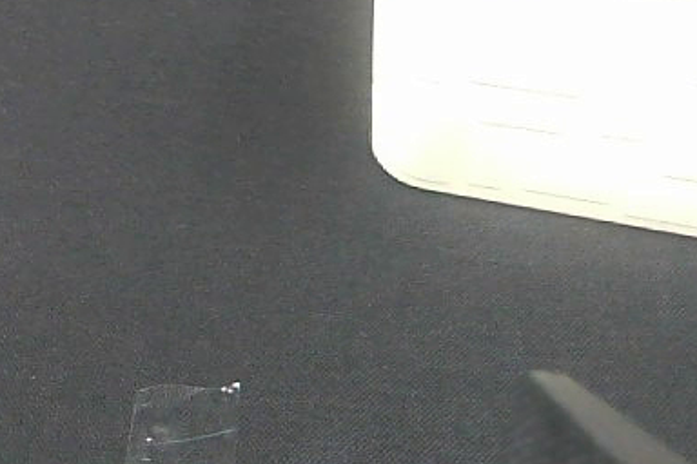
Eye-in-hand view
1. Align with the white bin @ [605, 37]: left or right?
right
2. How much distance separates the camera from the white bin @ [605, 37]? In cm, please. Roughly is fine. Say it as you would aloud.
thirty-four centimetres
